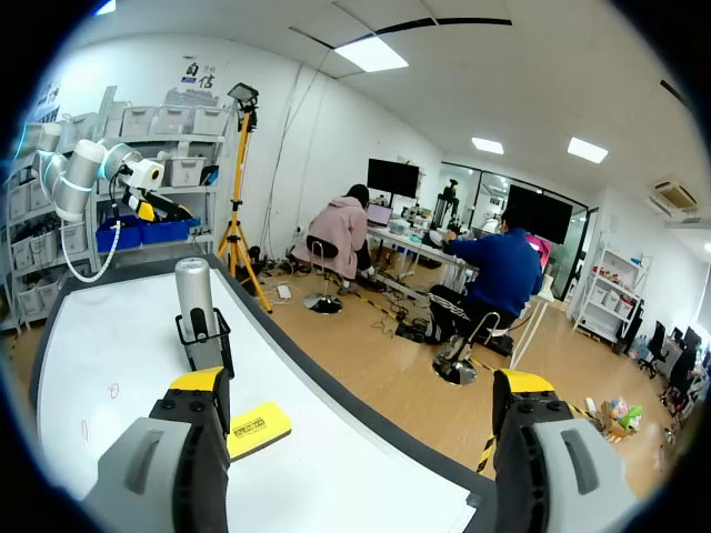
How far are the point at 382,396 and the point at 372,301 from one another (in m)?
1.26

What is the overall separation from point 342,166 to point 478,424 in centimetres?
343.9

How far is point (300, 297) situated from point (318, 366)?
1.90 m

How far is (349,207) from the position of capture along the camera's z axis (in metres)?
1.85

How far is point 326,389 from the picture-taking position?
35.4 centimetres

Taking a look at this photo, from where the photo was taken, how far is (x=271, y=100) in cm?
202.9

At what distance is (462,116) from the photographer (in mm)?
2808

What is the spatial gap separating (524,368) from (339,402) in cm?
214.5

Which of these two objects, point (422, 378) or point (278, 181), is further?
point (278, 181)

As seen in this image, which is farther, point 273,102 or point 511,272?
point 273,102

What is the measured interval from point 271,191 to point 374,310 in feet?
6.03

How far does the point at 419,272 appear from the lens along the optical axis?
383.5cm

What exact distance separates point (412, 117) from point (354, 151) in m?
1.42

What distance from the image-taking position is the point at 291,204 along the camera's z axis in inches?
112.23

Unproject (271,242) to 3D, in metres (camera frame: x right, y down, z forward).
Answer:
(-1.144, -0.373, 2.822)

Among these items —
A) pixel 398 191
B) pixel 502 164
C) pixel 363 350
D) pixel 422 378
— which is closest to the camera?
pixel 422 378

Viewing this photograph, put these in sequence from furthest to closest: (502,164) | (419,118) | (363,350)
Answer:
(502,164) > (419,118) > (363,350)

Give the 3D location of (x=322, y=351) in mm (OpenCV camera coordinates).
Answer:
(-273, 562, 1575)

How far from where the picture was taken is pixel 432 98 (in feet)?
8.34

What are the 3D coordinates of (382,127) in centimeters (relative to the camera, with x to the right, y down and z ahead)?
(36.6, -248.8, 346.9)

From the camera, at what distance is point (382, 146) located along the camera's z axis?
3650 mm

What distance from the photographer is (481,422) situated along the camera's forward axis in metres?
1.09

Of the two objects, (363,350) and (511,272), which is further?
(363,350)
